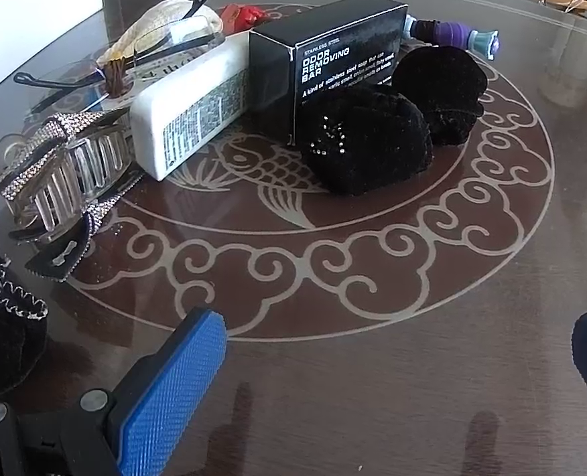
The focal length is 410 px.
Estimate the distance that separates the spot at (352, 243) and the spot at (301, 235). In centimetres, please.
2.2 centimetres
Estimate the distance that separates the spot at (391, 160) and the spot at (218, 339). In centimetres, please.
10.3 centimetres
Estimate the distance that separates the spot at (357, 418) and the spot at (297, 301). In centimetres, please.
4.9 centimetres
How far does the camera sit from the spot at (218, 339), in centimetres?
11.2 centimetres
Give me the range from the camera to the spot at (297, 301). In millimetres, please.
154 millimetres
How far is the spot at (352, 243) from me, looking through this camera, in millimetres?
171 millimetres
